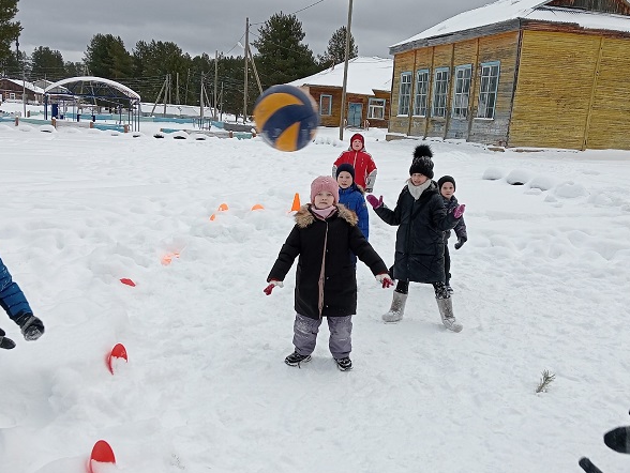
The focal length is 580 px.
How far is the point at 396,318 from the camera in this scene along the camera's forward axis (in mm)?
6184

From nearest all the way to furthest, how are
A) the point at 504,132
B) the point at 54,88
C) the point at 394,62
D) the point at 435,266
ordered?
the point at 435,266 < the point at 504,132 < the point at 394,62 < the point at 54,88

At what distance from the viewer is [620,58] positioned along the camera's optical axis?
72.2 ft

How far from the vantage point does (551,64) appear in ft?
70.6

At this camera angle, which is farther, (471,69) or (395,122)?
(395,122)

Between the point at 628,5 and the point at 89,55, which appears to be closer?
the point at 628,5

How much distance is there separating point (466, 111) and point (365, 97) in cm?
2204

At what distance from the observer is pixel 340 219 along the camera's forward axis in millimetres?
4935

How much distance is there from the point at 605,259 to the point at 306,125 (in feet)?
15.7

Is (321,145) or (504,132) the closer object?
(504,132)

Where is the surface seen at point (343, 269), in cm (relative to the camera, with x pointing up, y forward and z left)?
(-28, 491, -24)

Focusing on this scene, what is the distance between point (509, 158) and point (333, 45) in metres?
49.1

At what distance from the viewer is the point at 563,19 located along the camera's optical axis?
21.2 m

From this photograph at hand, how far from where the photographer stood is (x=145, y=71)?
7485 cm

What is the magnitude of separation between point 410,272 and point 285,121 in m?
2.55

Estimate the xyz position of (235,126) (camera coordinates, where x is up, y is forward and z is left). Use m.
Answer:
(8.27, 44.60, 6.02)

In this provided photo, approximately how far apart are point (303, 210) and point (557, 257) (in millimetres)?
5100

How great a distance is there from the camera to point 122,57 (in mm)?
73472

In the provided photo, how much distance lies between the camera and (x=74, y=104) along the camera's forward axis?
57782mm

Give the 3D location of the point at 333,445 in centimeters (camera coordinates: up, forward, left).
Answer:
(-140, 385, -13)

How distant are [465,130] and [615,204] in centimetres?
1352

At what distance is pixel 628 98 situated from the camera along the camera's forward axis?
2248cm

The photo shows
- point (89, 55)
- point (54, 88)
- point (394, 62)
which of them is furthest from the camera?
point (89, 55)
